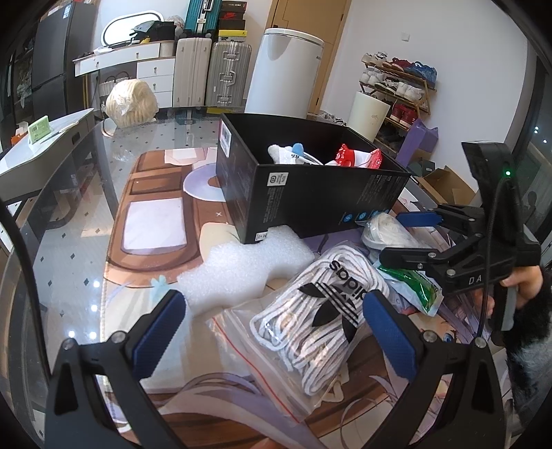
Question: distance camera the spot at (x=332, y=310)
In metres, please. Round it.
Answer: ~0.12 m

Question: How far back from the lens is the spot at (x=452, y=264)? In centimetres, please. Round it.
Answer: ~12 cm

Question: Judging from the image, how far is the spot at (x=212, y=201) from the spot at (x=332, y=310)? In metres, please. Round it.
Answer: ~0.15 m

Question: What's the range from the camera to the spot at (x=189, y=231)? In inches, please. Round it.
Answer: ~7 in

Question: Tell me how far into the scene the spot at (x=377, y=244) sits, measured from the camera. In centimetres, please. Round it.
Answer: ~18 cm

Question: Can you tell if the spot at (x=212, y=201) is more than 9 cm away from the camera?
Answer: yep

